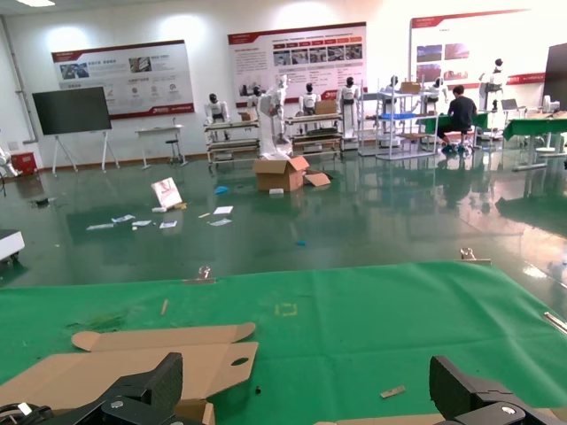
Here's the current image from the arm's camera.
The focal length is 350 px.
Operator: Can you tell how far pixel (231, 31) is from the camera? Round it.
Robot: 6.9 m
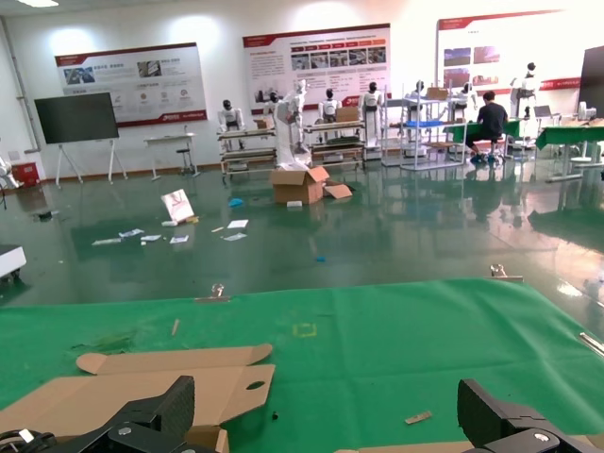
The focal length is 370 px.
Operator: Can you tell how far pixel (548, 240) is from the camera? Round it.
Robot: 3.2 m
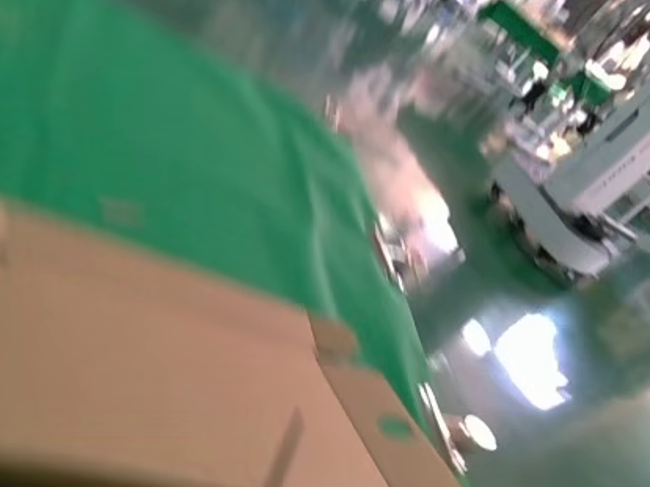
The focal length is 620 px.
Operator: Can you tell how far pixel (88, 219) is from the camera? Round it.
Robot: 0.4 m
